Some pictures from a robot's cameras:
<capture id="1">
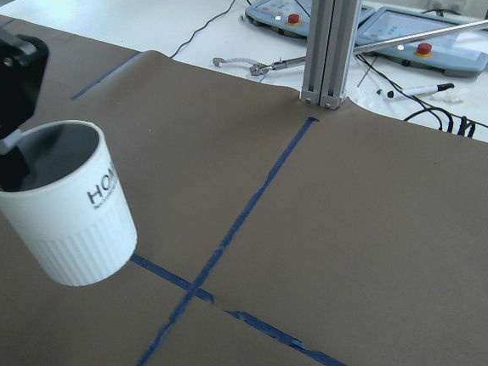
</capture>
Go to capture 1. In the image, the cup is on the left.
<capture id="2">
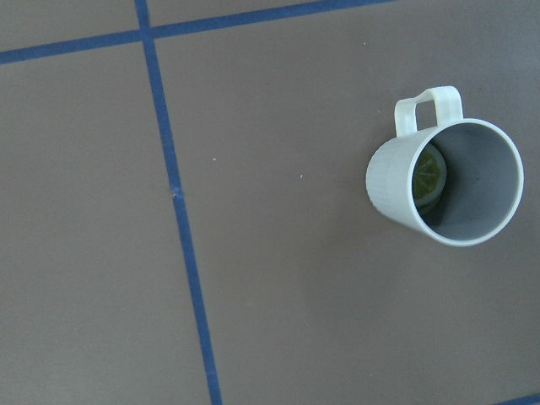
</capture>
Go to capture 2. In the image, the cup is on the right.
